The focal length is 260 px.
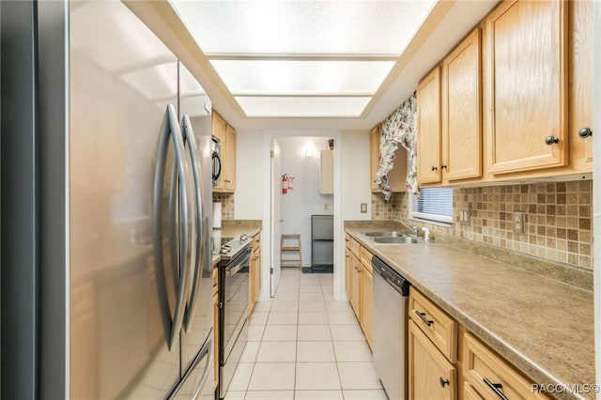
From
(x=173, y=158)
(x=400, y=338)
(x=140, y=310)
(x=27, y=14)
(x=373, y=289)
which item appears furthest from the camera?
(x=373, y=289)

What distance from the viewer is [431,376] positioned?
3.60 feet

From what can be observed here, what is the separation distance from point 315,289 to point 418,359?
2536 mm

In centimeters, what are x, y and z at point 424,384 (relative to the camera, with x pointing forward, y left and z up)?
(116, -55, -82)

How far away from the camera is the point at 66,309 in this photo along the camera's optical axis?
495mm

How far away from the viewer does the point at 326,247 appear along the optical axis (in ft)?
15.6

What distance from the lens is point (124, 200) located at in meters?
0.64

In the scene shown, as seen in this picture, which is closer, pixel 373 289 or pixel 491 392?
pixel 491 392

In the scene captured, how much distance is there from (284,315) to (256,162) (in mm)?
1848

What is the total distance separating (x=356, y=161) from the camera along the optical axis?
3.38 meters

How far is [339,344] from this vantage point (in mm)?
2285

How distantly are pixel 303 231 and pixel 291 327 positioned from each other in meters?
2.37

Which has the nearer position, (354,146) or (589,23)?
(589,23)

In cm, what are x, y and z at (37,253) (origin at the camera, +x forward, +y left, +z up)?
(48, 49, -10)

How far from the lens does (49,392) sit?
49 centimetres

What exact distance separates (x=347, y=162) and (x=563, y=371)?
293 cm

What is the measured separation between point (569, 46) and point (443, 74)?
0.78 meters

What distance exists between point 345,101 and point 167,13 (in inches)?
61.9

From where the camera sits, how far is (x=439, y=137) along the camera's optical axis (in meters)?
1.64

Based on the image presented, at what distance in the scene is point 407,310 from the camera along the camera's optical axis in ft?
4.40

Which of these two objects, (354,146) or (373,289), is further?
(354,146)

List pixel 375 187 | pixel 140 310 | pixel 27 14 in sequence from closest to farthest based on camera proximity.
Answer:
pixel 27 14, pixel 140 310, pixel 375 187

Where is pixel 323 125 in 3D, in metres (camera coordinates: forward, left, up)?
(3.08, -0.27, 0.88)
